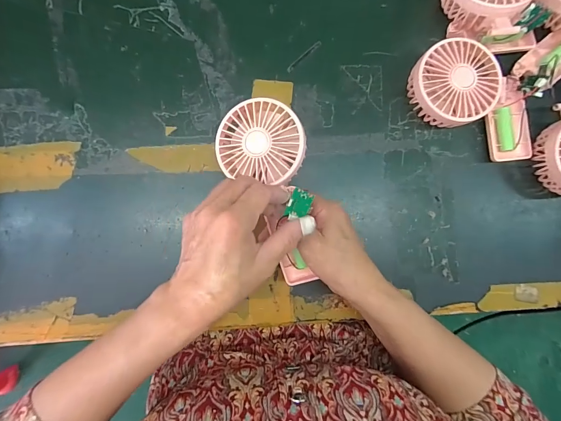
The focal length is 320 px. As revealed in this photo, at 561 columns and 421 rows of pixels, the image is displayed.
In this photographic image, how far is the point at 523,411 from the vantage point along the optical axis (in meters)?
0.28

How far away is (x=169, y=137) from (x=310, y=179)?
16.1 centimetres

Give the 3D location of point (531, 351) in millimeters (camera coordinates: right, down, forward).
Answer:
(914, 509, 1200)

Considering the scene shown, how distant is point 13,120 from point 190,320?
0.987 ft

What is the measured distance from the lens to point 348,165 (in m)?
0.36

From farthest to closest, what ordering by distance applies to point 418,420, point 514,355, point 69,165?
point 514,355 > point 69,165 > point 418,420

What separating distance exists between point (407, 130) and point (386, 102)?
41mm

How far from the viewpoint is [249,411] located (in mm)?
238

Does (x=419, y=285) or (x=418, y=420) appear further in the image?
(x=419, y=285)

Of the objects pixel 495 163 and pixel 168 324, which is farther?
pixel 495 163

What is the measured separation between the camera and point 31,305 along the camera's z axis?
0.34m

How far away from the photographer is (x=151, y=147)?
34.2 centimetres

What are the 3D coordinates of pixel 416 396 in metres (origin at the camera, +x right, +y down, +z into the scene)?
(0.105, 0.143, 0.257)

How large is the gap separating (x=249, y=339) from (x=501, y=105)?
37.9cm

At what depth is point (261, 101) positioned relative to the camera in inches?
11.81

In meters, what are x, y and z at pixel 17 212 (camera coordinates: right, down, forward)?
(-0.279, 0.002, 0.337)

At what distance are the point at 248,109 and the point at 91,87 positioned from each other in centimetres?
18.2

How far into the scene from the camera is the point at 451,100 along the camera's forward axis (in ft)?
1.05

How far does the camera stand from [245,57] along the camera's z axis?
0.35 meters

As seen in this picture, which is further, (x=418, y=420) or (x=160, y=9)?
(x=160, y=9)

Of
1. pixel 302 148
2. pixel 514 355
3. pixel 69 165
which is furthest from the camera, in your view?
pixel 514 355

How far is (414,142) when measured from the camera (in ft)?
1.18

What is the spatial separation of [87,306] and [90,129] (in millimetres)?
189
